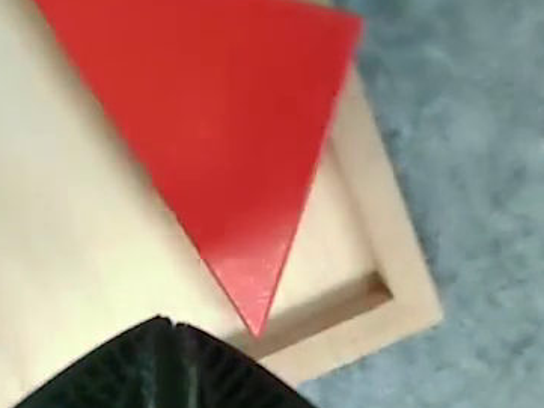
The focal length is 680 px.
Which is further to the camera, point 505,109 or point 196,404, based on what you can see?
point 505,109

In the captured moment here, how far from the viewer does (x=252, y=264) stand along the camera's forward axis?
5.45 inches

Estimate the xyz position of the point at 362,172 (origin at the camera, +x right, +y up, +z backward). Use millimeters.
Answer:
(19, 7, -142)

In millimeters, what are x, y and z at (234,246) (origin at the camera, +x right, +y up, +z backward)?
(-8, -9, -137)

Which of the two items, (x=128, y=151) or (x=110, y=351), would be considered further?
(x=128, y=151)

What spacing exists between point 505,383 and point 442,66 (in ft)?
0.259

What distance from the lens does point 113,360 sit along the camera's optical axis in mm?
107

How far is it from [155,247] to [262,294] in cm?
2.5

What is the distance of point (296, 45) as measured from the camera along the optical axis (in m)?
0.124

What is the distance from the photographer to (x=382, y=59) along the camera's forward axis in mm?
145

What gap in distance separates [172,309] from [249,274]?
0.021 m

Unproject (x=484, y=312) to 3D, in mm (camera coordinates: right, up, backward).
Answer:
(50, -26, -164)

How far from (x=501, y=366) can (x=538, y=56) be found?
0.240ft

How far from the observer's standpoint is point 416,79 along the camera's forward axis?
14.7 cm

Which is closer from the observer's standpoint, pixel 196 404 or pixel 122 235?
pixel 196 404

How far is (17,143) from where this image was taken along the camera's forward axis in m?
0.132

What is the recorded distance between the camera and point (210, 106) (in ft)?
0.415

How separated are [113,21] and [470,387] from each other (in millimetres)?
119

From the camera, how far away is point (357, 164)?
0.142 meters

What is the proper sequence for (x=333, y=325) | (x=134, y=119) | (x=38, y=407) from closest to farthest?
(x=38, y=407) → (x=134, y=119) → (x=333, y=325)

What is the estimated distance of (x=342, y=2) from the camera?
0.459 ft

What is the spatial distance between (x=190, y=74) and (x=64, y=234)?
4.3cm

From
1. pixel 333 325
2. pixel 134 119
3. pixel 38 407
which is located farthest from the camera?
pixel 333 325
